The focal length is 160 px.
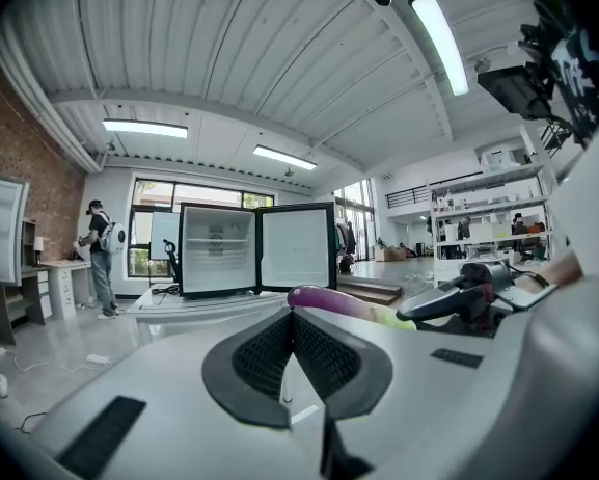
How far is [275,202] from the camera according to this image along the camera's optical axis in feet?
14.11

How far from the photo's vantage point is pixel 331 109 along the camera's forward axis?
5.911 ft

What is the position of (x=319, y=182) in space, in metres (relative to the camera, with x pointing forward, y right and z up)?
(4.428, 0.596, 1.697)

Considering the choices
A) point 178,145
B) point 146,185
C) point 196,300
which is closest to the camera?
point 196,300

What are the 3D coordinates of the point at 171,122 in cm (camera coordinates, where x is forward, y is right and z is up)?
(156.6, -192.3, 179.1)

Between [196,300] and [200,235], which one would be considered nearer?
[196,300]

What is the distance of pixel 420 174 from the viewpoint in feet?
11.84

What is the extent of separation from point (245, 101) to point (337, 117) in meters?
1.37

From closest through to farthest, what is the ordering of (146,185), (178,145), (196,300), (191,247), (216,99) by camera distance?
(196,300), (191,247), (216,99), (178,145), (146,185)

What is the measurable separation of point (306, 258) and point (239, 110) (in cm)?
224.5

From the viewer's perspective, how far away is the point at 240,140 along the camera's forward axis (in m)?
2.37

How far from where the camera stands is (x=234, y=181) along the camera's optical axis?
3.58 meters

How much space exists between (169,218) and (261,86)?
9.085ft

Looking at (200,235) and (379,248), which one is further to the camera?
(379,248)

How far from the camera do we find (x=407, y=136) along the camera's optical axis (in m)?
2.24

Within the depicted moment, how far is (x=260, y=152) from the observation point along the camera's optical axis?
7.304 ft

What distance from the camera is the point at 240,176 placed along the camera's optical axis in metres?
3.57

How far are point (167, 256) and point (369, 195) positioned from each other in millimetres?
5628

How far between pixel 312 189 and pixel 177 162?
3820 millimetres

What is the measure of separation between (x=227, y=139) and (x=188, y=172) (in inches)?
55.65

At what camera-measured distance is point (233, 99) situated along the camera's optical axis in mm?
1481

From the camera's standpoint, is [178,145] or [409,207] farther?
[409,207]

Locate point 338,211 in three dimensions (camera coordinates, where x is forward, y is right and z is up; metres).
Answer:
(5.039, 1.305, 0.933)
